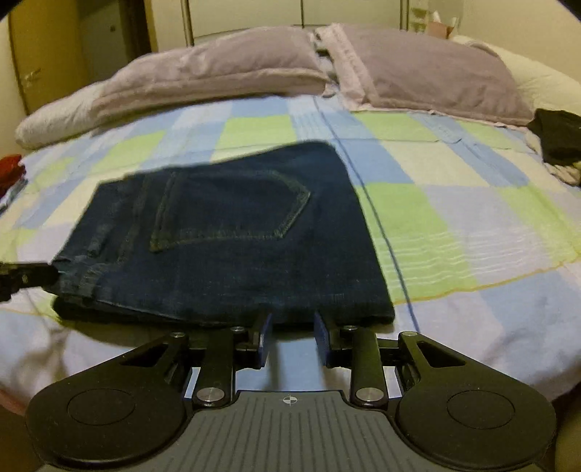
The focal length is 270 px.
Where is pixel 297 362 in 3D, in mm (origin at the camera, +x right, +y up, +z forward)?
(4, -70, 160)

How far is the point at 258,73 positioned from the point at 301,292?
2.145 ft

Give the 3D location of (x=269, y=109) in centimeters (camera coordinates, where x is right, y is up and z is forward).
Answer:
(-5.2, 33.3, 57.4)

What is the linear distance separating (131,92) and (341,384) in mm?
837

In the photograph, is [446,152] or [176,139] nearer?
[446,152]

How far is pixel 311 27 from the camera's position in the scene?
153.7 cm

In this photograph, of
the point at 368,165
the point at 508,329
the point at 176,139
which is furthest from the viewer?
the point at 176,139

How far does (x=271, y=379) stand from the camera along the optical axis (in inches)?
5.98

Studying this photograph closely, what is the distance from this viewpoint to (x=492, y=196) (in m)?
0.295

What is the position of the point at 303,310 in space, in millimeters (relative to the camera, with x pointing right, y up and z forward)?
(8, -38, 169)

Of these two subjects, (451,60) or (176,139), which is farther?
(451,60)

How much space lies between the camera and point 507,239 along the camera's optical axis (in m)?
0.231

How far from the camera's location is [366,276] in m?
0.192

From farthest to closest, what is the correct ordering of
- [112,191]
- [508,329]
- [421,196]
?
[421,196] > [112,191] > [508,329]

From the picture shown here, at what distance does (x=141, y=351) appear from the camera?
0.069m

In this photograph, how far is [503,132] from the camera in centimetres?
52.3

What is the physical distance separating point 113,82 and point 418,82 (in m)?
0.872

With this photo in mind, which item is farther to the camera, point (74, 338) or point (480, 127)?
point (480, 127)

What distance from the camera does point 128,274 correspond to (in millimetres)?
173

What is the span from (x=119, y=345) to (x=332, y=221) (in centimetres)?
20.4

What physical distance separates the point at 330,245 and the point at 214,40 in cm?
86.1

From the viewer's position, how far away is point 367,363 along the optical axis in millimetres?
68
